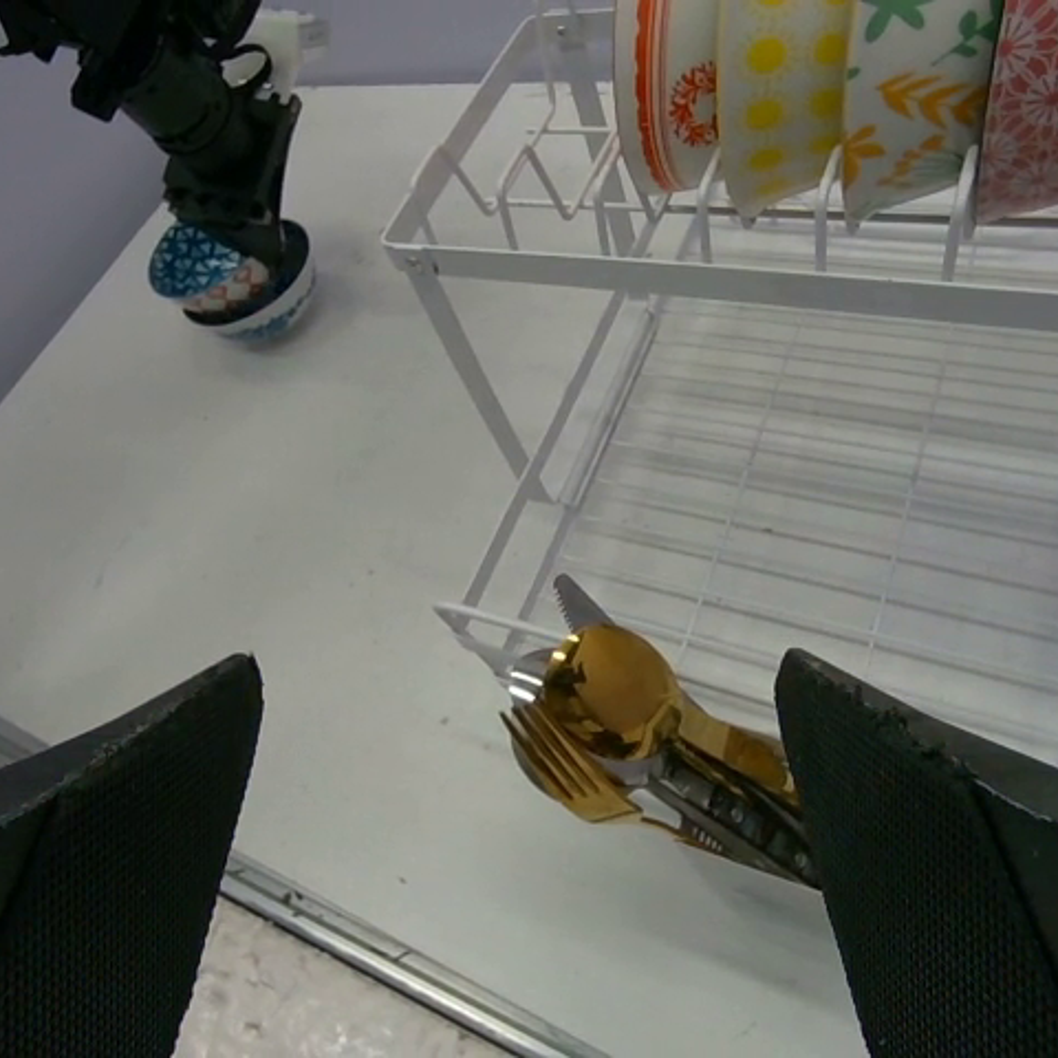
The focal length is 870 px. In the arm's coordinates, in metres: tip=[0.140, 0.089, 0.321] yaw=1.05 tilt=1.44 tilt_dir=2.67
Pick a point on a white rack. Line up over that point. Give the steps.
White rack: at (840, 441)
Where the gripper would land: (736, 917)
Error right in the picture ≈ 0.093 m
Error up in the picture ≈ 0.258 m
Picture right, in the arm's axes = (cos(yaw), sin(yaw)) = (cos(1.05), sin(1.05)) = (0.498, 0.867)
Picture up, in the arm's axes = (-sin(yaw), cos(yaw)) = (-0.867, 0.498)
Move = error right × picture right + error up × picture up = 0.093 × (0.498, 0.867) + 0.258 × (-0.867, 0.498) = (-0.177, 0.209) m
New position = tip + move = (0.140, 0.089) + (-0.177, 0.209) = (-0.037, 0.298) m
Distance to move = √((-0.177)² + 0.209²) = 0.274 m
Lined up to begin with (within 0.02 m)? 0.274 ≥ 0.02, so no
